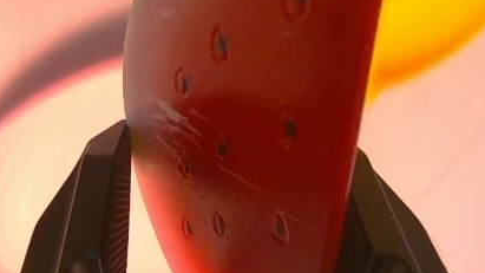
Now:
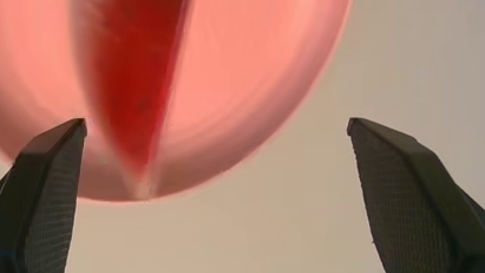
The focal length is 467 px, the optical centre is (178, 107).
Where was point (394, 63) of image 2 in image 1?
hidden
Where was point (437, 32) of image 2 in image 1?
hidden
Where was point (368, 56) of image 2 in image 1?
hidden
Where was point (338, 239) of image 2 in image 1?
out of view
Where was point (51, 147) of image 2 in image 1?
on the gripper
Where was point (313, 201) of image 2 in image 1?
out of view
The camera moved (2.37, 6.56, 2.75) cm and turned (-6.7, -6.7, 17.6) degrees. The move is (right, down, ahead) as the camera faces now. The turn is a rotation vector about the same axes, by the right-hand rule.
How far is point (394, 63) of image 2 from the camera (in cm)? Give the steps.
Match in image 1: hidden, so can't triangulate
Depth by eye ≈ 31.6 cm
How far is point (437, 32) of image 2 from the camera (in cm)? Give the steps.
Match in image 1: hidden, so can't triangulate
Depth by eye ≈ 31.7 cm
